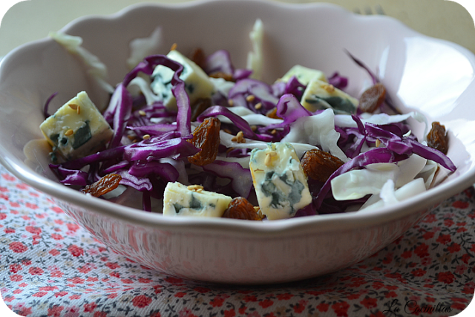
Query: Check: the blue cheese cube at (279,180) nearer than 0.1 m to camera? (Y/N)
Result: N
Query: Could you estimate how far the sultana raisin at (205,142) is from the camera?
Result: 0.242 m
Query: I need the actual distance from the blue cheese cube at (279,180) to the spot at pixel (383,50), not the on-screen one.
Result: 0.122 m
